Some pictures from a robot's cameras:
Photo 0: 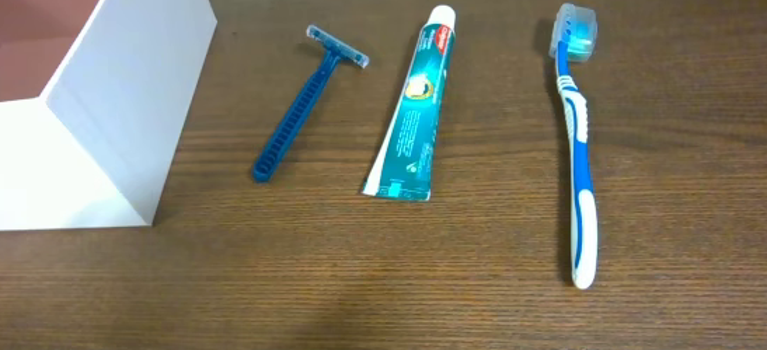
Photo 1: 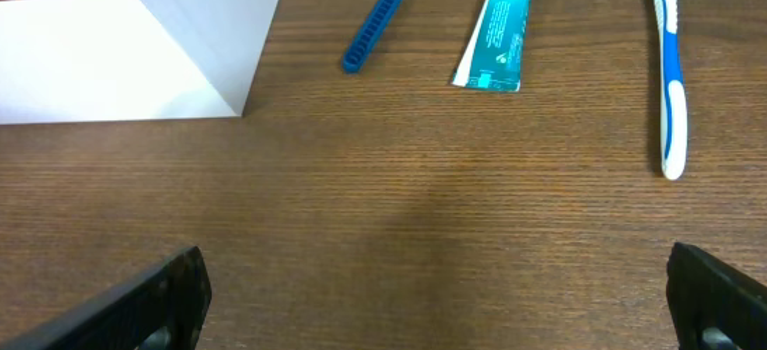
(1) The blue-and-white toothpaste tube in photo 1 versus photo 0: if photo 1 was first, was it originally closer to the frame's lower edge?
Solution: no
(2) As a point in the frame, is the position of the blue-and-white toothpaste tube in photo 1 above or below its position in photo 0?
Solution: above
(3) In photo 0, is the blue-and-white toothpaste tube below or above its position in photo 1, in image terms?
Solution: below
